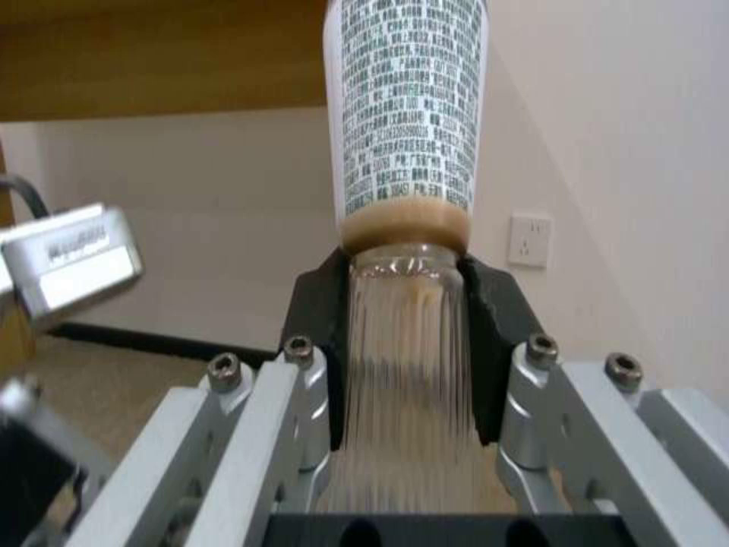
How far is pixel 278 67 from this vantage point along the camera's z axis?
837mm

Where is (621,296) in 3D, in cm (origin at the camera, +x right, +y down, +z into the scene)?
(56.4, 3.6, 81.6)

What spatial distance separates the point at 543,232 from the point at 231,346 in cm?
91.2

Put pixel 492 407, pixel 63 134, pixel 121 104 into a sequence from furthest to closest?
1. pixel 63 134
2. pixel 121 104
3. pixel 492 407

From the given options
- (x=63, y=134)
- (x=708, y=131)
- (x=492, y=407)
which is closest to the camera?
(x=492, y=407)

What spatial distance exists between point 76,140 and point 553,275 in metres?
1.43

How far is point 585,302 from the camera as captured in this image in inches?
33.12

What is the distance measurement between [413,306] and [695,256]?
36.81 inches

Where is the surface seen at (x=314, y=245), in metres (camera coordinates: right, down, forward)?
(-0.141, -0.061, 0.989)

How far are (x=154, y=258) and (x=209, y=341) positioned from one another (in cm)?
26.3

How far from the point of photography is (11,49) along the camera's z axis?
3.379 ft

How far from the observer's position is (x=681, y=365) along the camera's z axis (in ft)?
2.62

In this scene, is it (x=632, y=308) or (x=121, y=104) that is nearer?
(x=632, y=308)

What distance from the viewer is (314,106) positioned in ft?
2.77

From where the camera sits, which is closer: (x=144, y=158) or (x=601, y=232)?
(x=601, y=232)

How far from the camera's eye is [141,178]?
111.3cm

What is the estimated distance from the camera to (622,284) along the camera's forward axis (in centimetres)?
81.2

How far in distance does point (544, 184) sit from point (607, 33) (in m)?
0.24

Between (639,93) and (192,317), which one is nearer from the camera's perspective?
(639,93)

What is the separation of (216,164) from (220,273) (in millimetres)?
245

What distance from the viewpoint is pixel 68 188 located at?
121.6cm

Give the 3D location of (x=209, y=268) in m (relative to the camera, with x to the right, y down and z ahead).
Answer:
(-0.477, -0.015, 1.113)

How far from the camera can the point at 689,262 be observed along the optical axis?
2.507 feet
